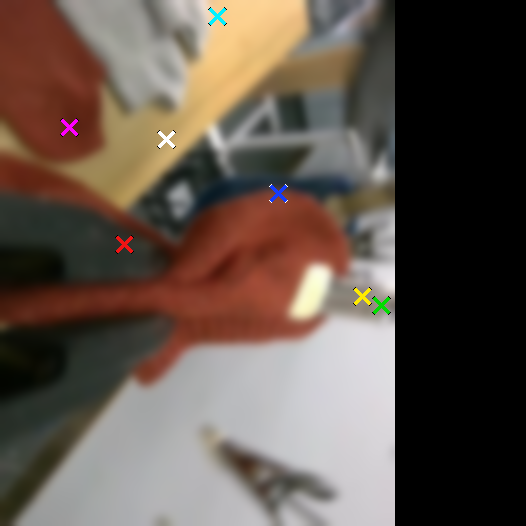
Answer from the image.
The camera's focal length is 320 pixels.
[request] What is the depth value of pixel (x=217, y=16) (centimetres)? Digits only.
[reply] 35.6
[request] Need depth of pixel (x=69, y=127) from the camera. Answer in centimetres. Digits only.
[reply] 25.7
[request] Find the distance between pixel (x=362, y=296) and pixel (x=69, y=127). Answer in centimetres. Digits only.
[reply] 24.5
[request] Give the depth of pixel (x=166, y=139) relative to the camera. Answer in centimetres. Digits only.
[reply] 34.0
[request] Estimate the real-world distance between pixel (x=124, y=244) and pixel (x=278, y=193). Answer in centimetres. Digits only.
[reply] 6.1
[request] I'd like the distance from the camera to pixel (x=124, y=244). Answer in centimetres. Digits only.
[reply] 6.6
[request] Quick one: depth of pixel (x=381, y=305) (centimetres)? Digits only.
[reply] 12.0
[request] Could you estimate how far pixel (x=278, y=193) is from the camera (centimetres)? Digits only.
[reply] 10.7
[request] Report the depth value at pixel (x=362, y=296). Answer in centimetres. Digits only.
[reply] 12.3
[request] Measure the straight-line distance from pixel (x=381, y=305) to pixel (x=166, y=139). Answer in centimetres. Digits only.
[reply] 28.4
